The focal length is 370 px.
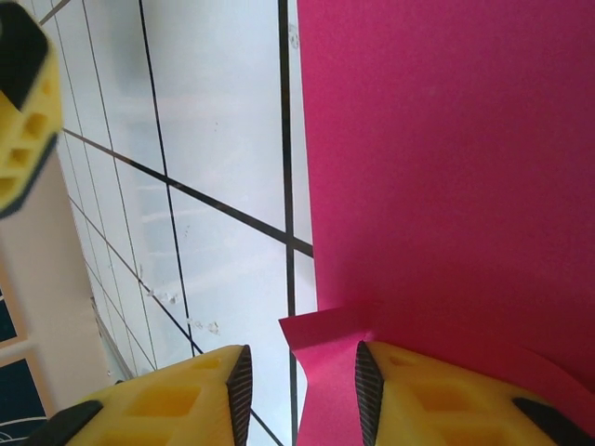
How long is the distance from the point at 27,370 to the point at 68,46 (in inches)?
21.98

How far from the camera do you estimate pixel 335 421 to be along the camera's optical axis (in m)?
0.112

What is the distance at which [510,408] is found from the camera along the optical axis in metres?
0.060

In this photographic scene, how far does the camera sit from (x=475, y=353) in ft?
0.237

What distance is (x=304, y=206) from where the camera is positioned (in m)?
0.104

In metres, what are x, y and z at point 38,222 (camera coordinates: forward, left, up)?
(0.530, 0.377, 0.006)

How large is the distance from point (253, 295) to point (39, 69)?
0.098 meters

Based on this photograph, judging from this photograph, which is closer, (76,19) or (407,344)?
(407,344)

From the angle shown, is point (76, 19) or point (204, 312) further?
point (76, 19)

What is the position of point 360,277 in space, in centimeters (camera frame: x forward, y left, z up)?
(9.3, -1.6, -1.3)

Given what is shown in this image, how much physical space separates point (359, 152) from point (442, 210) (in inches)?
0.91

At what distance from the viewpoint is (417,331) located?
8.3 centimetres

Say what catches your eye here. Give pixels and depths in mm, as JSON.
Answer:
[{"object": "sheet", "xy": [446, 158], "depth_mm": 67}]

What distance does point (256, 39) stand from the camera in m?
0.101

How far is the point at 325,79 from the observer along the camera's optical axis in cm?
8.5

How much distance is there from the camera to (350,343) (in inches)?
3.79

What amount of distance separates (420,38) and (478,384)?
0.064m

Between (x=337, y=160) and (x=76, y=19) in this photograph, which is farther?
(x=76, y=19)
